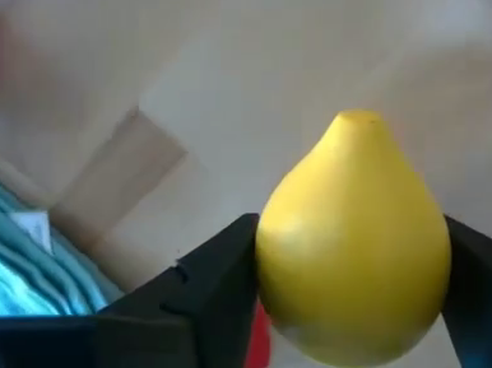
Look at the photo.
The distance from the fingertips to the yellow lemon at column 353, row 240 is 1.2 inches.
